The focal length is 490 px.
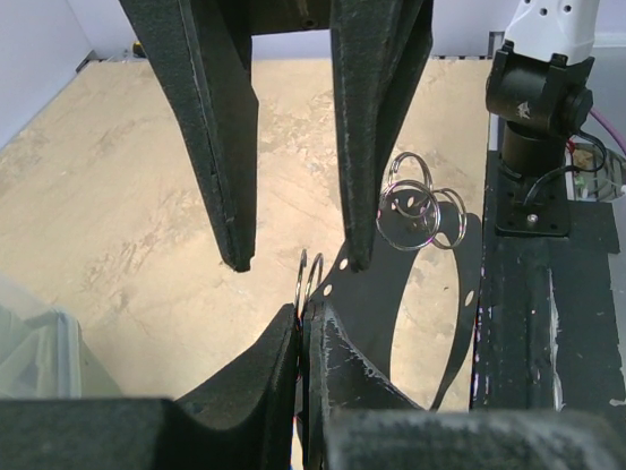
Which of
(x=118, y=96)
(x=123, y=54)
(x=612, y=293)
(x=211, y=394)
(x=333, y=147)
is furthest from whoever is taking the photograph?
(x=123, y=54)

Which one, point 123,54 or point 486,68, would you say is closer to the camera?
point 486,68

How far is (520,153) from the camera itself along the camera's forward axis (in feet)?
1.55

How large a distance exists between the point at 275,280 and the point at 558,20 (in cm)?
34.2

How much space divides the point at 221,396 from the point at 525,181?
0.48 metres

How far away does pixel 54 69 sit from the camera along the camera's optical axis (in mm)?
871

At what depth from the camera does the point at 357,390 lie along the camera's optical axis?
85mm

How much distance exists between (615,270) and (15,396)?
18.53 inches

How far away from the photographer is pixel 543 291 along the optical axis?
0.43 meters

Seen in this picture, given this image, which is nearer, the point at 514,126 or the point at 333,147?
the point at 514,126

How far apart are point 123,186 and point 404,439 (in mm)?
665

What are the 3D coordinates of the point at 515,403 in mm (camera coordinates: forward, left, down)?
(372, -158, 132)

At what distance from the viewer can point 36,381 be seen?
31.3 cm

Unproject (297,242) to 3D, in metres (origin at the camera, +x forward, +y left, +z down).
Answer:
(0.523, 0.017, 0.008)

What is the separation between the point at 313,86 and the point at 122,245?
1.151ft

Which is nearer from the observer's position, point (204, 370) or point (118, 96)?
point (204, 370)

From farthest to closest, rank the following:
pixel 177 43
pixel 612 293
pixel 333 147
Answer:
pixel 333 147
pixel 612 293
pixel 177 43

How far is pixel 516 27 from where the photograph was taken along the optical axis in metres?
0.40

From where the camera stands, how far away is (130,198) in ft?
2.04

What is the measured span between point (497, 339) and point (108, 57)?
89.4 centimetres

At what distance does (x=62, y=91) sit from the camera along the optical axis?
846 millimetres

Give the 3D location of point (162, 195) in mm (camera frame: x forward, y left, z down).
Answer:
(615, 187, -50)

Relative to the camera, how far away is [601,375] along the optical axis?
369 mm
